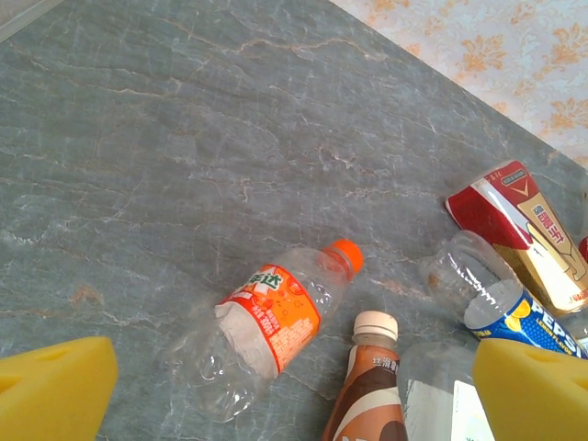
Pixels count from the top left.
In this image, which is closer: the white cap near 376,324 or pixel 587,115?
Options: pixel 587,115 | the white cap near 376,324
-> the white cap near 376,324
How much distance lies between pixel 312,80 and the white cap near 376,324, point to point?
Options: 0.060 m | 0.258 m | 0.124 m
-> 0.258 m
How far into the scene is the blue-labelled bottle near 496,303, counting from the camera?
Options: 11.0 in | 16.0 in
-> 11.0 in
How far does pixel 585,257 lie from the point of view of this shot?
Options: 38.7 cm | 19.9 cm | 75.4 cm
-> 38.7 cm
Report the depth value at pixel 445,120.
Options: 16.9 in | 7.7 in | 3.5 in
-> 16.9 in
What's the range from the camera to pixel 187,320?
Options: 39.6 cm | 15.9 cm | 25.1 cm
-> 25.1 cm
